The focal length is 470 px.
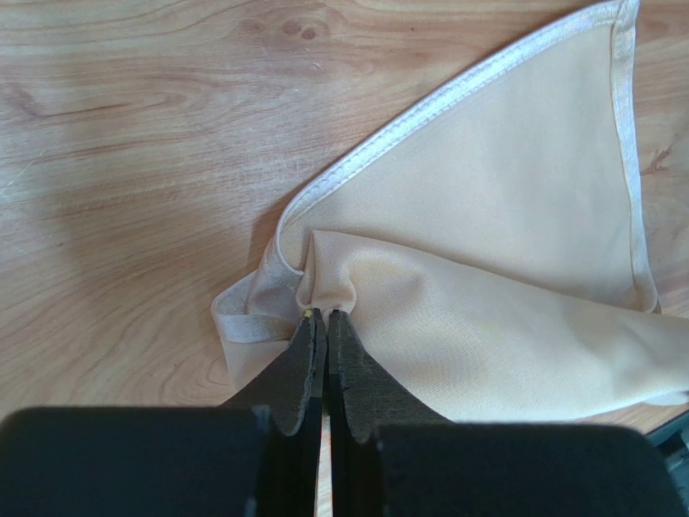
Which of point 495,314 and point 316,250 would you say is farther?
point 495,314

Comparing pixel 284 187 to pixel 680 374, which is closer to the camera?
pixel 284 187

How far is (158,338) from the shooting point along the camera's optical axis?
14.3 centimetres

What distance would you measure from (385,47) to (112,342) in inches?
4.83

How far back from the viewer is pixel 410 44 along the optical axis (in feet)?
0.490

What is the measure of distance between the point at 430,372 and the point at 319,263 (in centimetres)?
6.3

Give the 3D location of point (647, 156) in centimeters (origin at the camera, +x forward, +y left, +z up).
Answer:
(22.6, -14.4, 4.9)

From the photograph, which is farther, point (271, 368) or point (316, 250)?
point (316, 250)

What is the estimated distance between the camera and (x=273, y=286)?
0.501ft

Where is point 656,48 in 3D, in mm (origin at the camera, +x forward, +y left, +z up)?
(203, -134, 90)

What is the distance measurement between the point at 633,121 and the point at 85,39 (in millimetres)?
216

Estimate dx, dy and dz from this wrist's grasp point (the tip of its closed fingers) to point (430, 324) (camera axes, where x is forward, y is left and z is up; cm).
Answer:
(2.7, -3.7, -0.5)

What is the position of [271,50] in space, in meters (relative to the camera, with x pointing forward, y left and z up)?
(0.130, 0.021, 0.058)

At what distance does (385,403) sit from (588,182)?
6.97 inches

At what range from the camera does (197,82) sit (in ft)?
0.407

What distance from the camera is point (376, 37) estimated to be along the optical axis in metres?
0.143

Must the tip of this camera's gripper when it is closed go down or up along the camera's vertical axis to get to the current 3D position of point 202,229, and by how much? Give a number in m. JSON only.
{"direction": "up", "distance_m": 0.029}

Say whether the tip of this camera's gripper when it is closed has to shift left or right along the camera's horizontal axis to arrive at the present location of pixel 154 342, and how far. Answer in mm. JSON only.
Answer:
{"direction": "left", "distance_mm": 54}

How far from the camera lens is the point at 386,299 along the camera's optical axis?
16.9 centimetres

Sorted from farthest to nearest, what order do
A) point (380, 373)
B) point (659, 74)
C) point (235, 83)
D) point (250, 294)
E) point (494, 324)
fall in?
1. point (659, 74)
2. point (494, 324)
3. point (250, 294)
4. point (235, 83)
5. point (380, 373)

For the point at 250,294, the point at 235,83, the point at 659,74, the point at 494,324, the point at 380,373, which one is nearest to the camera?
the point at 380,373

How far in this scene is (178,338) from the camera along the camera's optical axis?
0.481 ft

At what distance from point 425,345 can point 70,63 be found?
5.59 inches

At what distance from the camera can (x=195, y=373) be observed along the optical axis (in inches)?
6.05

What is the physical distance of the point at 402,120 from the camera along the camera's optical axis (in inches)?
6.15

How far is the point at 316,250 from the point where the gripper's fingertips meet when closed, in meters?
0.024
